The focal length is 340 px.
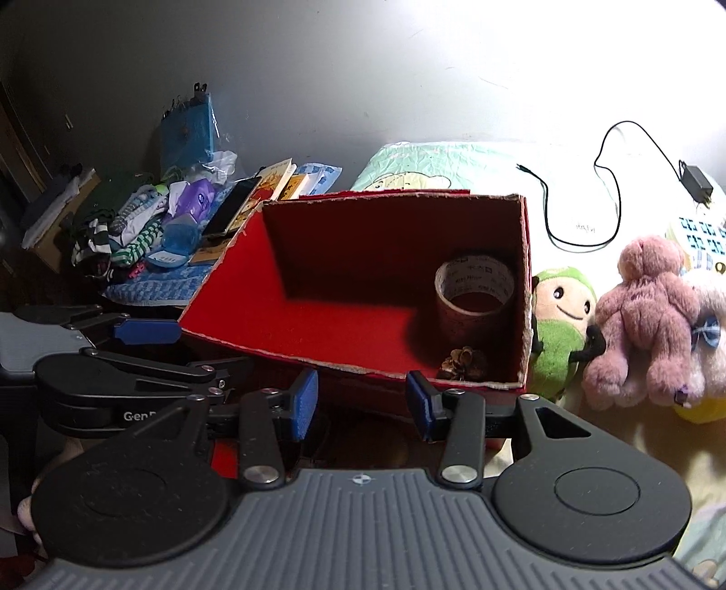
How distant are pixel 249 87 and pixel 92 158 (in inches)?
44.28

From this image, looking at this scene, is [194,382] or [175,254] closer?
[194,382]

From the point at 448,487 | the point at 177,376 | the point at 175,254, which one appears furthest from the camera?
the point at 175,254

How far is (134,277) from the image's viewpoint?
2.161 feet

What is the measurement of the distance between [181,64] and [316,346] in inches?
34.26

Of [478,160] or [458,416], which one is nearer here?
[458,416]

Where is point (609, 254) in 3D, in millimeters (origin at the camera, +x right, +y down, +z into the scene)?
(323, -52, 357)

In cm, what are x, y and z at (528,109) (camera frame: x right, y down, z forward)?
(31.5, -35.4, 52.1)

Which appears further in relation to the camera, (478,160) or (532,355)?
(478,160)

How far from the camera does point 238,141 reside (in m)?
0.831

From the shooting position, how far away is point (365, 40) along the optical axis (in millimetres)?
529

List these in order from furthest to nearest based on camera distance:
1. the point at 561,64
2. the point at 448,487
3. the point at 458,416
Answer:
1. the point at 561,64
2. the point at 458,416
3. the point at 448,487

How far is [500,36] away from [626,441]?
2.067 ft

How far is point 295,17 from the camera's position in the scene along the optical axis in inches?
20.42

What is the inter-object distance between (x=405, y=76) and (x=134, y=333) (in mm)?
640

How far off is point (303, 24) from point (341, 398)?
27.75 inches

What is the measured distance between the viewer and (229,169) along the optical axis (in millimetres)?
807

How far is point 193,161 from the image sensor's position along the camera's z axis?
30.60 inches

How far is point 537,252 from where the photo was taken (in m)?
0.394

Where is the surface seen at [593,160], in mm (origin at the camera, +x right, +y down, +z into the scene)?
(430, -250, 492)

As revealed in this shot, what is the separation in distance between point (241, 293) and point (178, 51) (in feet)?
2.632

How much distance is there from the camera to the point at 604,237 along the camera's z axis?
377 mm

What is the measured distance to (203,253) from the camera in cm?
60.8
